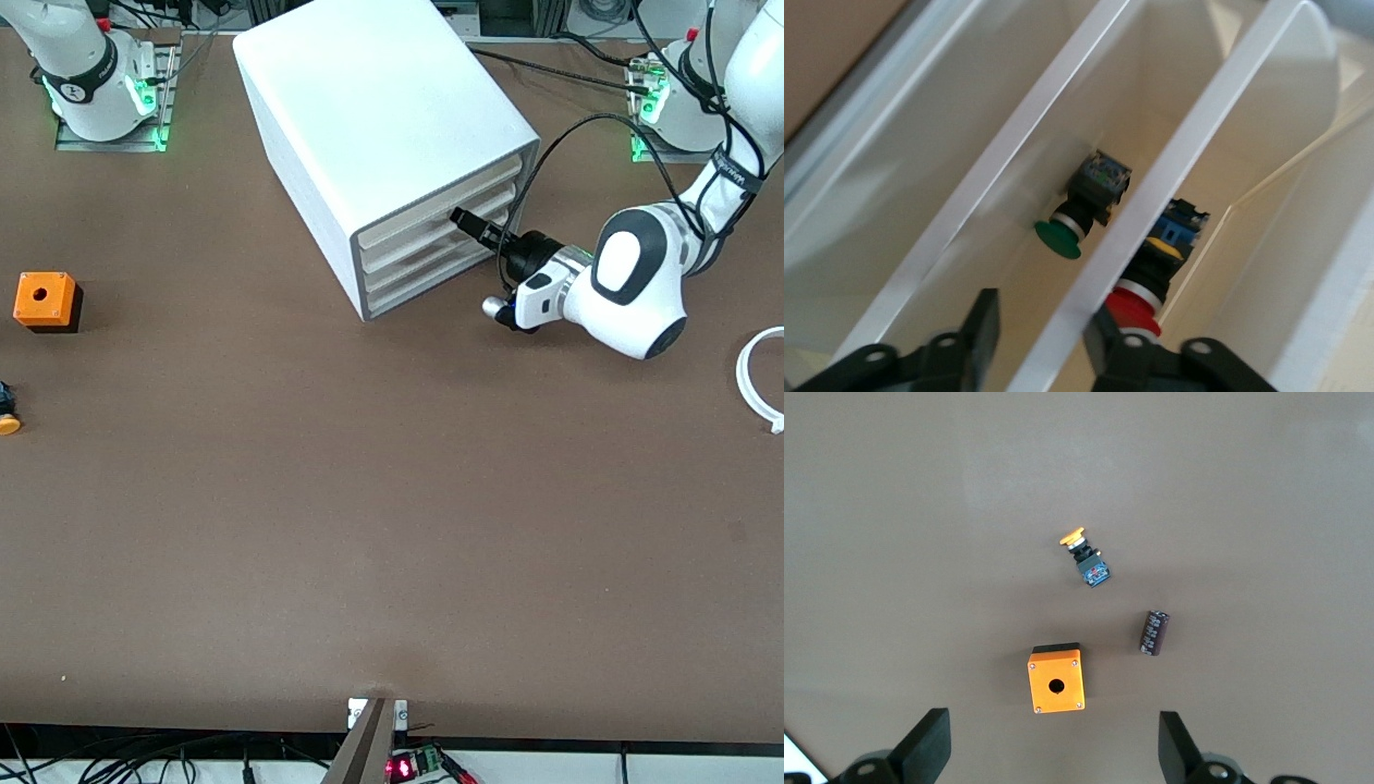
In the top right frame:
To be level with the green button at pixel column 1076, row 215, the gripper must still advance 4.4 inches.
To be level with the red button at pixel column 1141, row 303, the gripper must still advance 1.4 inches.
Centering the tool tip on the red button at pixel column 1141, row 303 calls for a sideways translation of 2.0 inches right.
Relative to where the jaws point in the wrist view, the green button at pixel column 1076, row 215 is 0.7 inches up.
